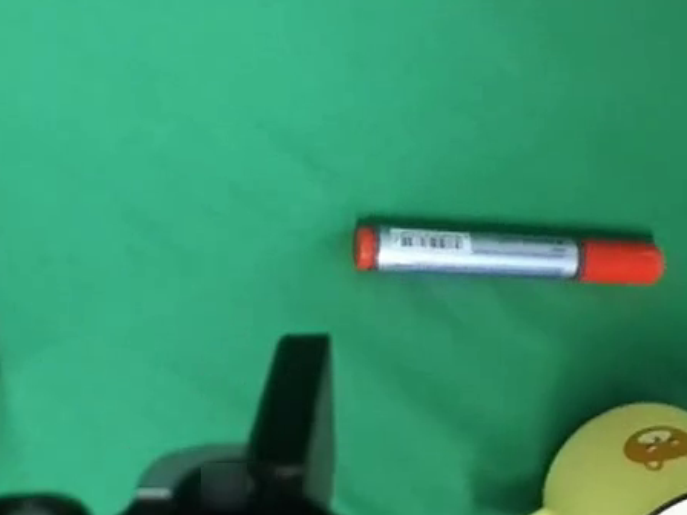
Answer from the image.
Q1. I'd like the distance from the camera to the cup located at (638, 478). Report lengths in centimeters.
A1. About 43 cm.

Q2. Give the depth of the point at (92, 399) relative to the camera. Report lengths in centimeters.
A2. About 45 cm.

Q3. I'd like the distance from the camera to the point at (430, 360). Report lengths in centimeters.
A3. About 47 cm.

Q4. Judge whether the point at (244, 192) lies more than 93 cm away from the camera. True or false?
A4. False.

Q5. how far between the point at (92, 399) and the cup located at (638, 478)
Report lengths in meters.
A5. About 0.22 m.

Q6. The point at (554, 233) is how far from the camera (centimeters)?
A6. About 46 cm.

